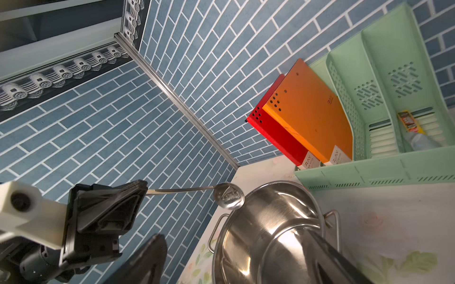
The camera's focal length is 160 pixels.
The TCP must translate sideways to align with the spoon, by 0.5 centimetres to the left.
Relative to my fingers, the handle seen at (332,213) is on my right.
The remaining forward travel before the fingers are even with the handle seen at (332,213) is 12.8 centimetres.
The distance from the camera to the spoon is 34.6 centimetres.
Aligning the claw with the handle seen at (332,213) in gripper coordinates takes 16.7 centimetres to the right and 11.9 centimetres down.
